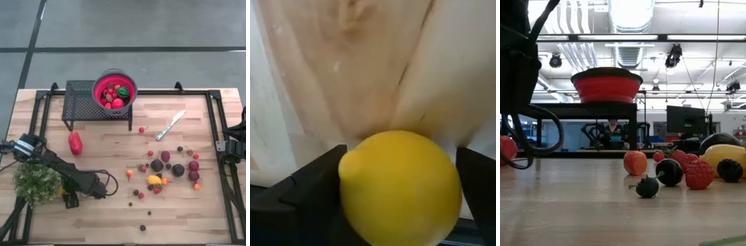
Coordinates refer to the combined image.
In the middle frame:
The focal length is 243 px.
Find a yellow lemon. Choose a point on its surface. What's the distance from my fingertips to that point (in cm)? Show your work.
Where the fingertips would meet: pixel (403, 155), depth: about 11.0 cm
Yellow lemon: pixel (399, 188), depth: about 7.7 cm
Ahead = object depth - fingertip depth = 7.7 - 11.0 = -3.3 cm
Right of the fingertips: about -0.4 cm
Down from the fingertips: about 0.4 cm
Distance = sqrt(ahead^2 + right^2 + down^2) = sqrt((-3.3)^2 + (-0.4)^2 + 0.4^2) = 3.3 cm
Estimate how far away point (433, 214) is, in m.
0.08
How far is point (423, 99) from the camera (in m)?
0.07
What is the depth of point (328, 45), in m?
0.06
